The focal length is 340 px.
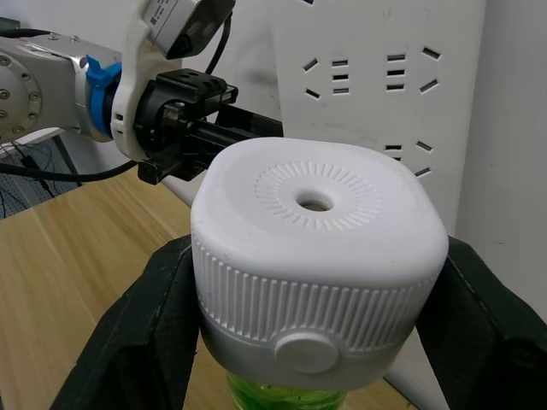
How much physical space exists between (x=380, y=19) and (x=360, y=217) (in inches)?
3.67

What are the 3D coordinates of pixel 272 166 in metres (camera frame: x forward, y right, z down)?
(0.086, 0.000, -0.009)

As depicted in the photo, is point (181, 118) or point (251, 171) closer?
point (251, 171)

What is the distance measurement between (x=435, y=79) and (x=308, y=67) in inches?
2.07

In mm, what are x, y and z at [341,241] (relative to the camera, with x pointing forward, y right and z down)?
(65, 13, 8)

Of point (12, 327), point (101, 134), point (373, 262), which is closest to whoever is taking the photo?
point (373, 262)

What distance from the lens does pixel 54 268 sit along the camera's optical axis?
42.2 centimetres

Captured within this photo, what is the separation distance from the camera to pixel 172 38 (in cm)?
15.8

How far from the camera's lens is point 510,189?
0.541 ft

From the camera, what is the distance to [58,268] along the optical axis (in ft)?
1.387

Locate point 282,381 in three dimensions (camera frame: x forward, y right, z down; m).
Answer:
(0.075, 0.002, 0.041)

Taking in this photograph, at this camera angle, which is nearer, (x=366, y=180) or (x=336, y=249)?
(x=336, y=249)

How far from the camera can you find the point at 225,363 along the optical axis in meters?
0.078

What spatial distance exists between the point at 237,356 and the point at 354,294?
31 mm

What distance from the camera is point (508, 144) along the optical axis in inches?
6.08

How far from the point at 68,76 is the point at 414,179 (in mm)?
209

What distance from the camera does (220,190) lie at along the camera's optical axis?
0.239 feet

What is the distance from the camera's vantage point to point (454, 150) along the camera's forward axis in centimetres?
14.5

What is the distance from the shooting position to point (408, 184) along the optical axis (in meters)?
0.083

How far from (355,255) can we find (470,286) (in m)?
0.027

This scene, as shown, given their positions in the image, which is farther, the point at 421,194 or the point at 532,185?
the point at 532,185

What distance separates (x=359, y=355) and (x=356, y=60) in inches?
4.50

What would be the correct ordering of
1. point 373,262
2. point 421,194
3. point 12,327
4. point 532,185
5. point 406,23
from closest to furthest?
point 373,262
point 421,194
point 406,23
point 532,185
point 12,327
